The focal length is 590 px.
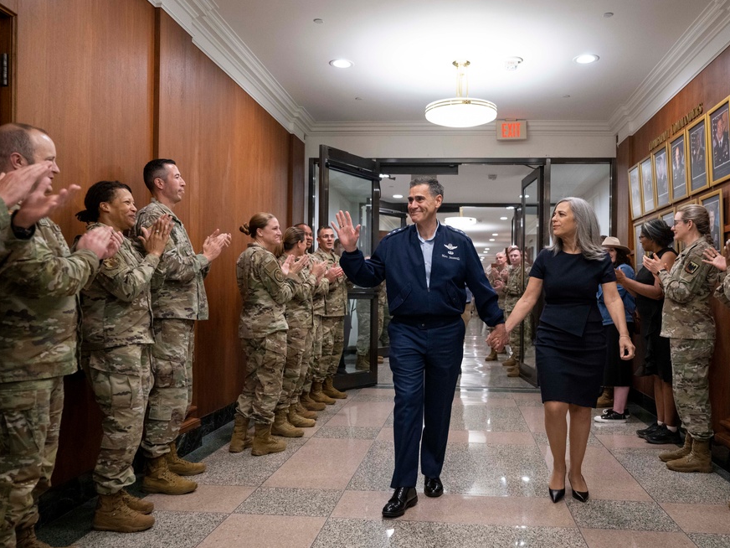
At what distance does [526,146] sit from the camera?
6985mm

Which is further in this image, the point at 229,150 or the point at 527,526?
the point at 229,150

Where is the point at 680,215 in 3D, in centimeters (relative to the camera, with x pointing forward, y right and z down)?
(370, 196, -36)

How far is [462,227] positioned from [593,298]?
10181mm

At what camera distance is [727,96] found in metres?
3.98

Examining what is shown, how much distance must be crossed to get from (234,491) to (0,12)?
7.93 feet

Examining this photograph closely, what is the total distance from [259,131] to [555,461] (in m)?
3.97

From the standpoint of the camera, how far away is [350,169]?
20.8ft

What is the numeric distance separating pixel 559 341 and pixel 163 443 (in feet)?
6.71

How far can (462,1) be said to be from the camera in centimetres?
399

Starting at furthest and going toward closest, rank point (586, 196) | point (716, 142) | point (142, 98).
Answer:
1. point (586, 196)
2. point (716, 142)
3. point (142, 98)

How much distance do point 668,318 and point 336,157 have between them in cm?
349

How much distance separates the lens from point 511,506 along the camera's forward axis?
9.47 ft

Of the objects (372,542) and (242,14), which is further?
(242,14)

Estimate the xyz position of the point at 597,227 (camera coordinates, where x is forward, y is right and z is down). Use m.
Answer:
(3.02, 1.18, -0.24)

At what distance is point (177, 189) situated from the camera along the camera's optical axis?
3.20m

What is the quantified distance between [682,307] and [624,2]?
2.06m

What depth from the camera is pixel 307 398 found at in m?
5.20

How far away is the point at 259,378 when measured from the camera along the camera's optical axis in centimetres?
379

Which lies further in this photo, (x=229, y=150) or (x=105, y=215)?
(x=229, y=150)

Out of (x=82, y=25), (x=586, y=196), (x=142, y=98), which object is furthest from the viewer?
(x=586, y=196)

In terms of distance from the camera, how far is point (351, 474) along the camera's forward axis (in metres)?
3.36

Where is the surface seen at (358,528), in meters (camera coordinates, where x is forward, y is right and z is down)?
(2.59, -0.03, 1.11)
